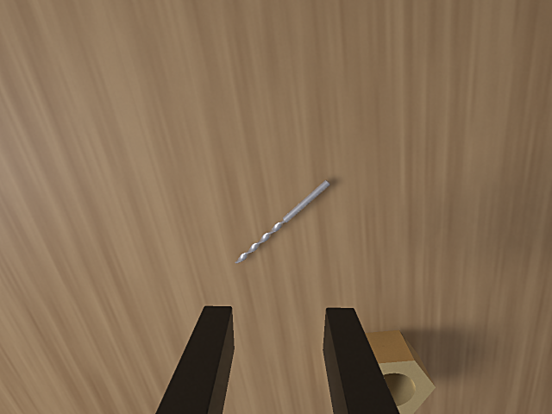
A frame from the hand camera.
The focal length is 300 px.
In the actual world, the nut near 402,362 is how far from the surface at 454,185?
9 cm
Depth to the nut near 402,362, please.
14 cm
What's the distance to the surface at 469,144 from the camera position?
13 cm
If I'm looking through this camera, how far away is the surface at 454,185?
13 cm
